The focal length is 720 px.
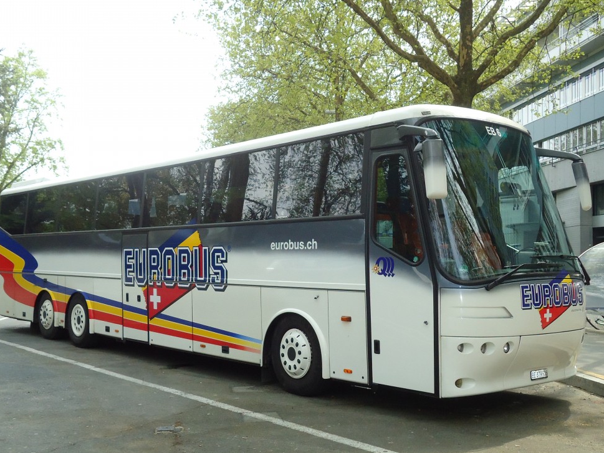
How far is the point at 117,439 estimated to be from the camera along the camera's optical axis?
671cm

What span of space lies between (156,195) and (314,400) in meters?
4.77

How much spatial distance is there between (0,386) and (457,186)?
6406 mm

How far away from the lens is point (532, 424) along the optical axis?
7.48 metres

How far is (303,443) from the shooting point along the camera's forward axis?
6.54 metres

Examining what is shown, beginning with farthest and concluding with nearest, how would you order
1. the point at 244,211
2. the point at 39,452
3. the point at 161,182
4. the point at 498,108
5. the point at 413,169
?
the point at 498,108, the point at 161,182, the point at 244,211, the point at 413,169, the point at 39,452

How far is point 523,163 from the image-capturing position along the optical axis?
819cm

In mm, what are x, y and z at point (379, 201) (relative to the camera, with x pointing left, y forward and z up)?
(-851, 7901, 272)

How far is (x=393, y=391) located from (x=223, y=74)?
25002 millimetres

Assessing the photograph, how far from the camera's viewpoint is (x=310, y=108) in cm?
2926

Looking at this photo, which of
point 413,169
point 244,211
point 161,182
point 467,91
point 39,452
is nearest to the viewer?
point 39,452

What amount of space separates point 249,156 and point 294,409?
3.64m

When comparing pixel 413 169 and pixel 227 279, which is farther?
pixel 227 279

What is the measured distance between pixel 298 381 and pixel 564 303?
322cm

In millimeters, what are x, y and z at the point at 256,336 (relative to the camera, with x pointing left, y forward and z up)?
(601, 9501, -1457)

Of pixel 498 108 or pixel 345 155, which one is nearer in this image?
pixel 345 155

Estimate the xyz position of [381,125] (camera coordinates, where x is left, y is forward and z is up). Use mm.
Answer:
(-878, 7969, 1113)

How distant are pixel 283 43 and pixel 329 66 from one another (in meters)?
2.16

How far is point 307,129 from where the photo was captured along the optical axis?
29.8ft

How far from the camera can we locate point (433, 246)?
7.25 m

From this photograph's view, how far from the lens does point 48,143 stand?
59.2m

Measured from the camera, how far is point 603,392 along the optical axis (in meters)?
8.98

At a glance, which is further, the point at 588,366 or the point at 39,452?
the point at 588,366
